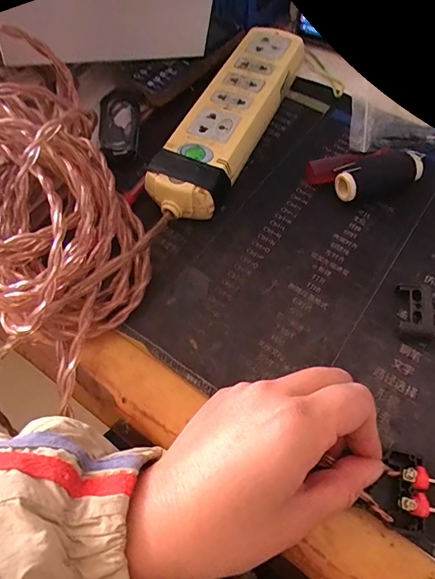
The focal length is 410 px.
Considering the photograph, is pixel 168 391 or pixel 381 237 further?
pixel 381 237

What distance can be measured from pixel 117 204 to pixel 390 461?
230 mm

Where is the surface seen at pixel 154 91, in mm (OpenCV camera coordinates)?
(-55, -173, 355)

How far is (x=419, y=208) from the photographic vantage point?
1.015 ft

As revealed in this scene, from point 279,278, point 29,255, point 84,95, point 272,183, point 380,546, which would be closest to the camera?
point 380,546

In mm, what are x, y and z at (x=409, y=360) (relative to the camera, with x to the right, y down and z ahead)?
(120, 44, 254)

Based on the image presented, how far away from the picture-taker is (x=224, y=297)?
0.916 ft

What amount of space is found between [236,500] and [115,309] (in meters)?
0.144

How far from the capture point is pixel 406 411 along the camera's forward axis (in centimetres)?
24.0

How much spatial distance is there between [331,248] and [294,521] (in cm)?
18.3

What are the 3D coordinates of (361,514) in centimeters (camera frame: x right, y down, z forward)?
(7.7, 12.1, 21.9)

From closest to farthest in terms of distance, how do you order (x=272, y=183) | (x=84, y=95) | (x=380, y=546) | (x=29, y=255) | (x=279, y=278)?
(x=380, y=546), (x=29, y=255), (x=279, y=278), (x=272, y=183), (x=84, y=95)

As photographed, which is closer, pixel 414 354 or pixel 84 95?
pixel 414 354

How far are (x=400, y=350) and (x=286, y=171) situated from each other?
0.543 ft

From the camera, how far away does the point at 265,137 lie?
1.152 ft

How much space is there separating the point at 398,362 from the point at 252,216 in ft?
0.473

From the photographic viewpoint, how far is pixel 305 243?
297 millimetres

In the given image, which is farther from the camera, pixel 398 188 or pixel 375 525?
pixel 398 188

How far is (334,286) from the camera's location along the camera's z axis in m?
0.281

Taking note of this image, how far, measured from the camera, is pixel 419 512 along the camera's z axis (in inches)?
8.05

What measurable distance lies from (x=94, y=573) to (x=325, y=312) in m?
0.190

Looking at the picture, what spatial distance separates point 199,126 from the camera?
31.3cm

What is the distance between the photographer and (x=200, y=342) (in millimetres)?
263
